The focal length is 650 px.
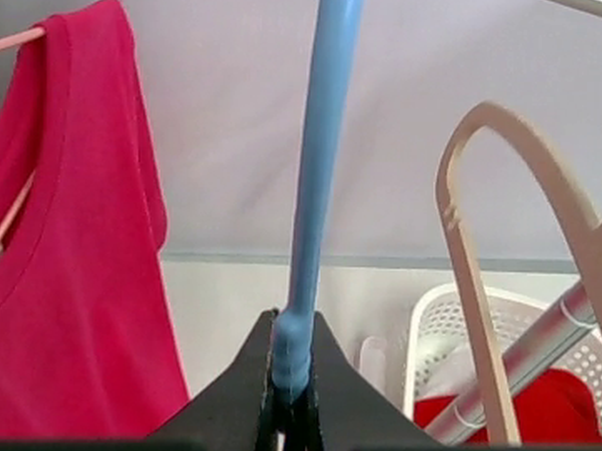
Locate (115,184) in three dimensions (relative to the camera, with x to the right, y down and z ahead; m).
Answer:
(-0.122, -0.027, 0.428)

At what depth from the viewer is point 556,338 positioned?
1.061ft

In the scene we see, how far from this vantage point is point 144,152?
0.525 metres

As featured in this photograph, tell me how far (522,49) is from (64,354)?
0.463 metres

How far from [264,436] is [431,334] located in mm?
669

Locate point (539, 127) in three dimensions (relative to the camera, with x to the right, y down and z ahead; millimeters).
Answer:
(247, -101, 679)

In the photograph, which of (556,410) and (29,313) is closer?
(29,313)

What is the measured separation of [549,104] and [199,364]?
441 millimetres

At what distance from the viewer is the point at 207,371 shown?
0.665 m

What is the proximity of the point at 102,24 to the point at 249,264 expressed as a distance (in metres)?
0.418

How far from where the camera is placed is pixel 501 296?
70.6 centimetres

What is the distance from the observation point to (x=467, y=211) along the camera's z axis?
77.3 cm

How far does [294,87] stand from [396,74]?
0.305ft

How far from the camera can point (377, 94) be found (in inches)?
24.04

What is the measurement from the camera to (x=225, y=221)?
2.369 feet

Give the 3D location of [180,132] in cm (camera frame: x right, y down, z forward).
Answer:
(-11.3, -8.6, 61.4)

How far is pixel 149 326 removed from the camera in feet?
1.659

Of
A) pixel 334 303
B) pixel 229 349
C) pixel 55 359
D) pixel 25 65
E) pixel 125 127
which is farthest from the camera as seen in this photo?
pixel 334 303

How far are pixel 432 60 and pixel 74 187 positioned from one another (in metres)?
0.352

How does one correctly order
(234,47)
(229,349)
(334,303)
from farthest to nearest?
(334,303) > (229,349) > (234,47)

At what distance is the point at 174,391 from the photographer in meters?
0.549

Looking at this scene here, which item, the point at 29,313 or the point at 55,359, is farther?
the point at 55,359

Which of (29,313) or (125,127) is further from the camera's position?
(125,127)
